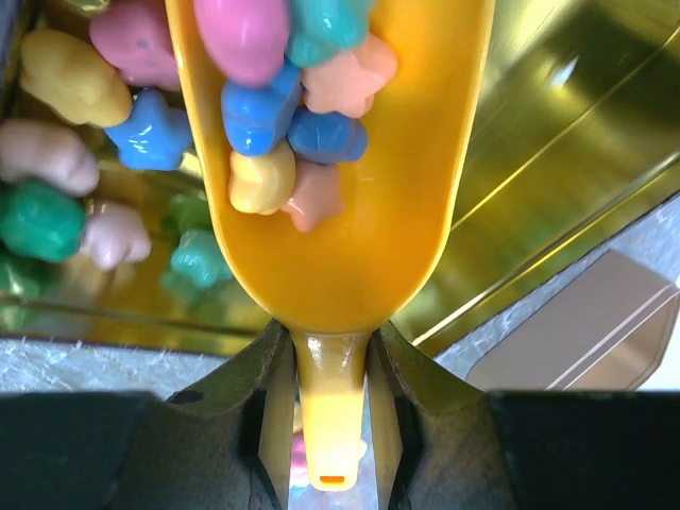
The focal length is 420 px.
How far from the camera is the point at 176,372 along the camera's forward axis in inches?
7.85

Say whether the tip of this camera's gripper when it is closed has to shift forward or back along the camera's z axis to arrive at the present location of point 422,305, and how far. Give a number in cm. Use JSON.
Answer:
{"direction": "forward", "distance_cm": 4.7}

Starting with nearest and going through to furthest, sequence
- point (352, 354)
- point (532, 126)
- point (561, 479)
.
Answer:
point (561, 479) → point (352, 354) → point (532, 126)

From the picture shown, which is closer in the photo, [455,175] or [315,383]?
[455,175]

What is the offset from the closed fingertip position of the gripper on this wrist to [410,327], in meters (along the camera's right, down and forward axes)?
(0.036, 0.013, 0.047)

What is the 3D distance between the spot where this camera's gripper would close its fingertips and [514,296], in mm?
81

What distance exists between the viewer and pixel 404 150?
0.110 meters

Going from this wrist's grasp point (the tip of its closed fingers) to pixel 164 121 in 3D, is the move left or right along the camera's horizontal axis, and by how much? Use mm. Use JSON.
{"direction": "left", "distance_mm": 42}

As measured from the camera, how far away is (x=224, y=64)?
3.26 inches

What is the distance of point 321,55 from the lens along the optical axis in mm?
88

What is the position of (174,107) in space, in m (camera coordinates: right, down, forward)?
(-0.043, -0.039, 0.110)

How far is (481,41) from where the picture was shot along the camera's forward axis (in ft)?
0.267

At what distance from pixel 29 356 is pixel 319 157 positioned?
0.461 feet

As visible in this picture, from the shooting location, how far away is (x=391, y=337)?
11.3 cm

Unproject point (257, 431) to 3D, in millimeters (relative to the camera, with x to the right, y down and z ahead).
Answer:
(-13, 28, 66)

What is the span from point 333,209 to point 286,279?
25 mm

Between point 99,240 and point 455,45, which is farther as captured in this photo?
point 99,240

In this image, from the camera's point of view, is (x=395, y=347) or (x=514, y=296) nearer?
(x=395, y=347)

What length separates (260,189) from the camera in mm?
102

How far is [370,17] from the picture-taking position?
0.304 feet

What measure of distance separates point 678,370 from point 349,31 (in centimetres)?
71.5

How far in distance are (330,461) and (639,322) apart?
0.298 meters

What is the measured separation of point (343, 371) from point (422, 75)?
81 millimetres

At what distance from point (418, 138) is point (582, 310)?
0.308 meters

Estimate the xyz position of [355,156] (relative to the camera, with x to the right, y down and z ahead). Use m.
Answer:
(0.005, -0.027, 0.114)

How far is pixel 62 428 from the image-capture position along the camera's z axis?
0.104 ft

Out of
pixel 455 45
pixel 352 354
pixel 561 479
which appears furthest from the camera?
pixel 352 354
